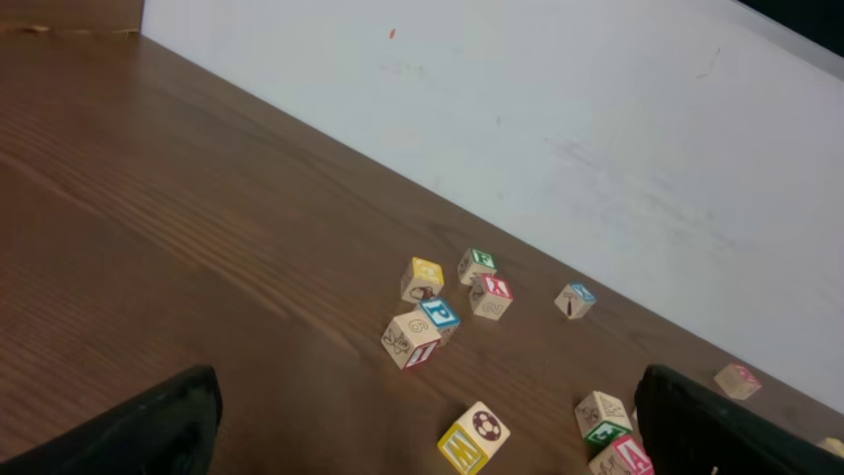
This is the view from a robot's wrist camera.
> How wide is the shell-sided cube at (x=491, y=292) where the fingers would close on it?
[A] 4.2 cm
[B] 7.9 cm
[A]
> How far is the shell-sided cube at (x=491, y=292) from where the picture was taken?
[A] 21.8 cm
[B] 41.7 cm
[B]
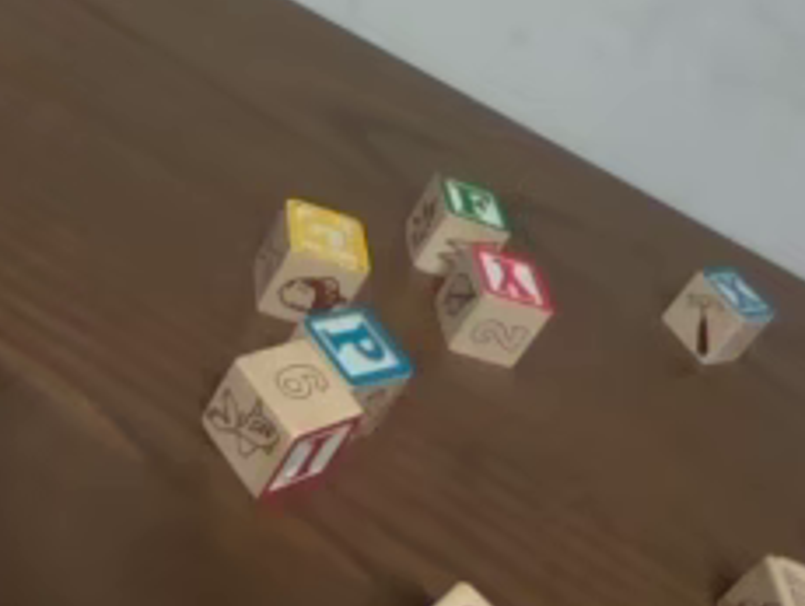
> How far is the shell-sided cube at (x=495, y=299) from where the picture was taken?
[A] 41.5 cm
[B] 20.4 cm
[A]
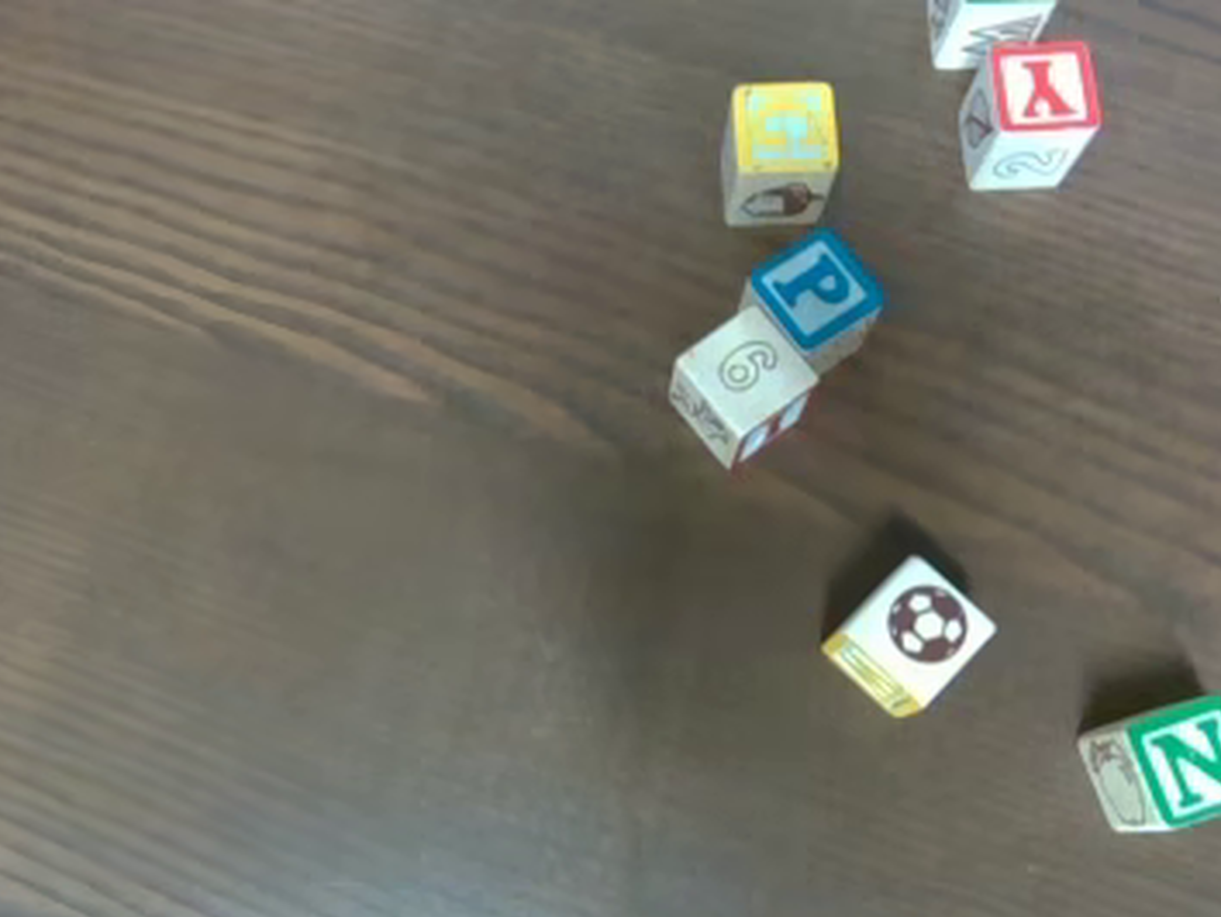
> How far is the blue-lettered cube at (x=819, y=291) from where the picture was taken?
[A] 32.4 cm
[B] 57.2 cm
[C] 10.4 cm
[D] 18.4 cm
[A]
